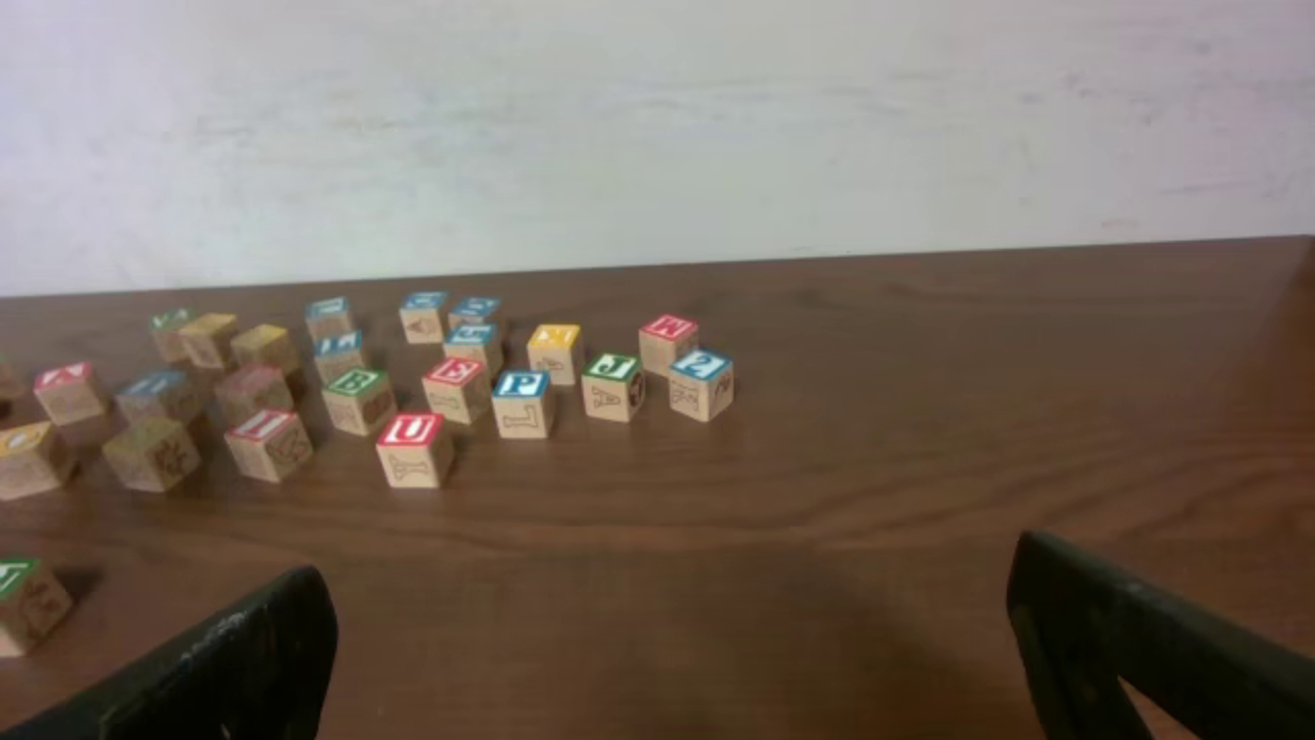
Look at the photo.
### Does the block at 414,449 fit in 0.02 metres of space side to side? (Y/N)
N

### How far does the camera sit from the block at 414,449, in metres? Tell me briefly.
In this image, the depth of the block at 414,449 is roughly 0.359 metres.

